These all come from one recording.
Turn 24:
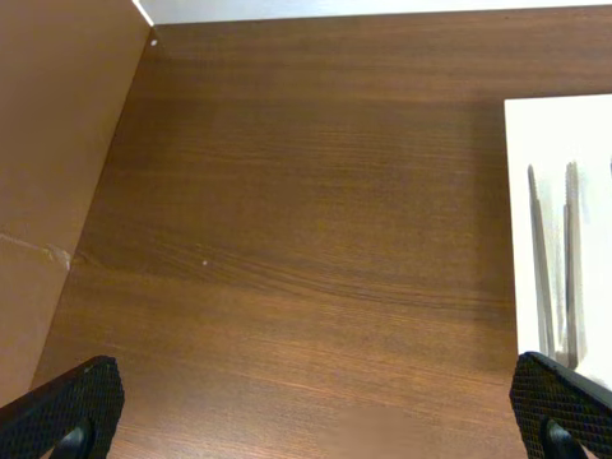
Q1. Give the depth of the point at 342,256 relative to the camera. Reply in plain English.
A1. 503mm, roughly.

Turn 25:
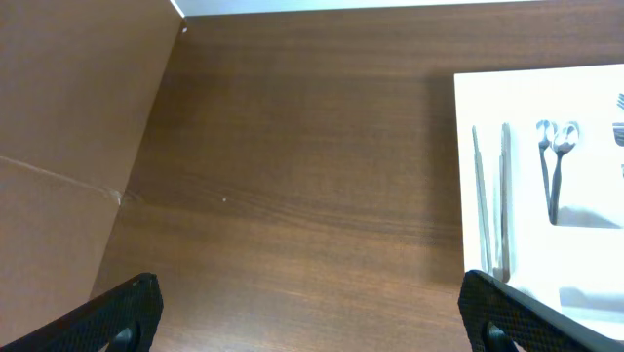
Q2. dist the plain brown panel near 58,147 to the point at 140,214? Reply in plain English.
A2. I get 167mm.

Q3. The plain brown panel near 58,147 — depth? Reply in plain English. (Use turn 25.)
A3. Roughly 473mm.

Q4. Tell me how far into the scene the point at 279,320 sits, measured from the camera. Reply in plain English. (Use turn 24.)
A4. I'd estimate 498mm.

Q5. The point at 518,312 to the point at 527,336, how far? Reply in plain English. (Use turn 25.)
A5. It comes to 5mm.

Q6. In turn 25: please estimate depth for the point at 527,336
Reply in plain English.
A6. Somewhere near 68mm.

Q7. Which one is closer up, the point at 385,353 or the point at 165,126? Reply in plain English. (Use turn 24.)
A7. Should be the point at 385,353.

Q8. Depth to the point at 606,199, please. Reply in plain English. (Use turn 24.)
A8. The depth is 400mm.

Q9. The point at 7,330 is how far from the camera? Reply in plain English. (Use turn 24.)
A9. About 523mm.

